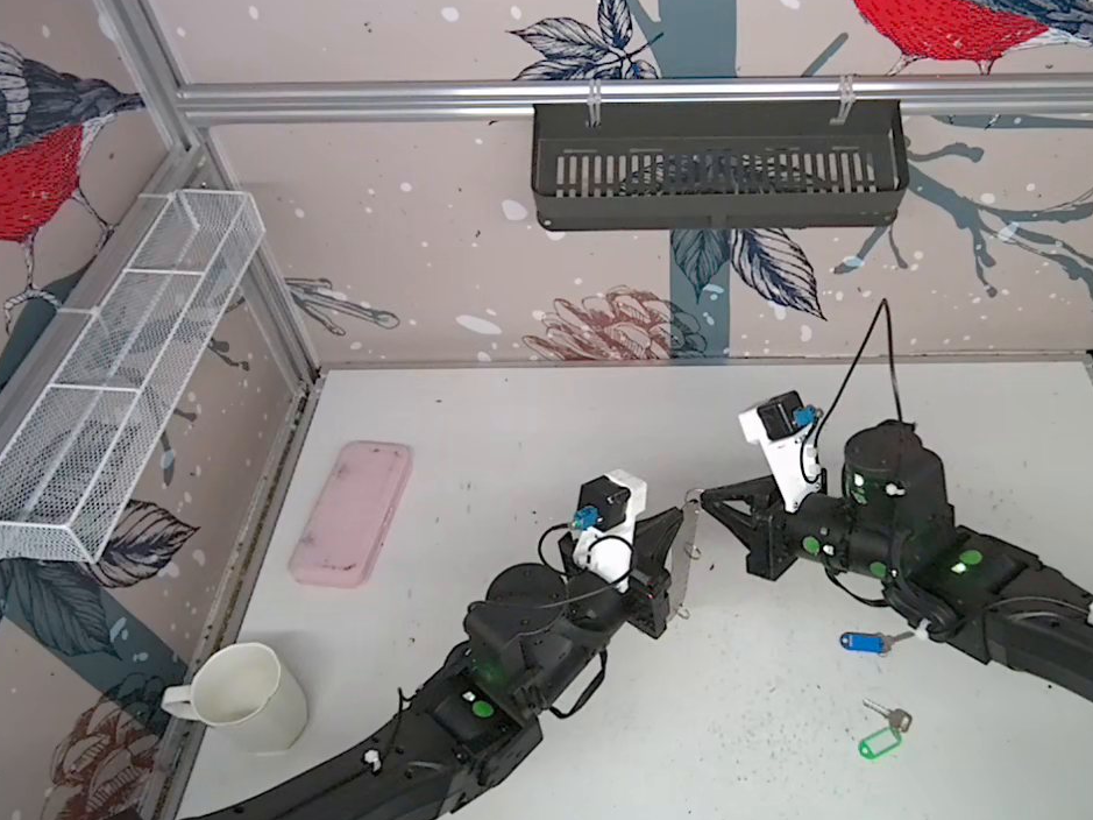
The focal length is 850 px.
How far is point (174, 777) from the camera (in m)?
0.923
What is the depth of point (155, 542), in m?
0.948
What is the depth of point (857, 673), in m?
0.933
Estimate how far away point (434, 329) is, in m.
1.258
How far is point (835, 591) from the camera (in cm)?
72.1
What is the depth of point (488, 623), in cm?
57.8
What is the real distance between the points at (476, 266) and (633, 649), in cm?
57.2
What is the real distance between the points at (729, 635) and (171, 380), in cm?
63.3
